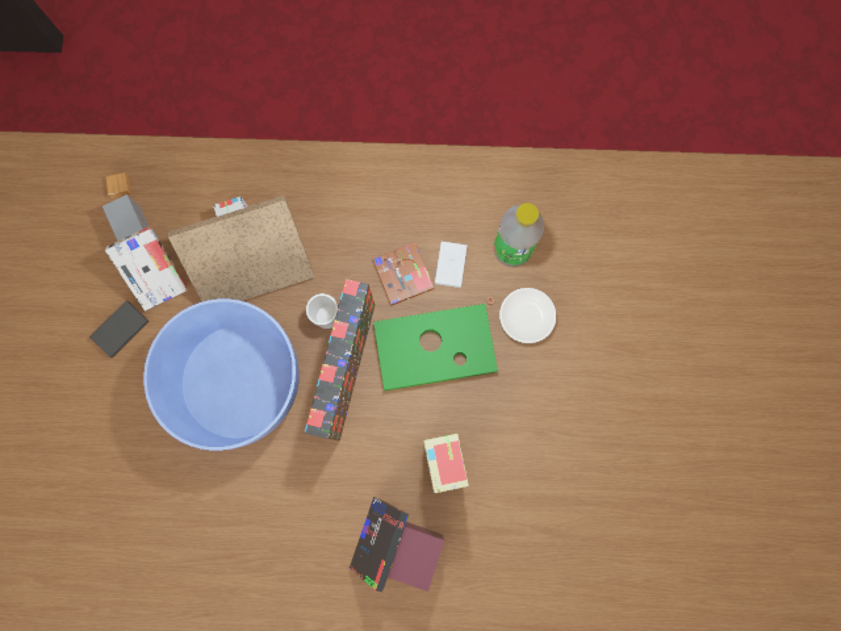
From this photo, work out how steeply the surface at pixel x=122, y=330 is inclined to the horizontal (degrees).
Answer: 1
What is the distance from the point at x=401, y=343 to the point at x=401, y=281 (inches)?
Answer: 4
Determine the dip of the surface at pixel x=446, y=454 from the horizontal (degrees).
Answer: 0
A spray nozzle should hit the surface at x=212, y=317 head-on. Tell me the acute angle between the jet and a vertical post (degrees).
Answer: 81
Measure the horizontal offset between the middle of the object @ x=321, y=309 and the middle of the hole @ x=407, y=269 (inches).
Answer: 6
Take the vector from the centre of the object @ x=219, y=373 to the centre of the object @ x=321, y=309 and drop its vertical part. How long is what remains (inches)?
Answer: 6
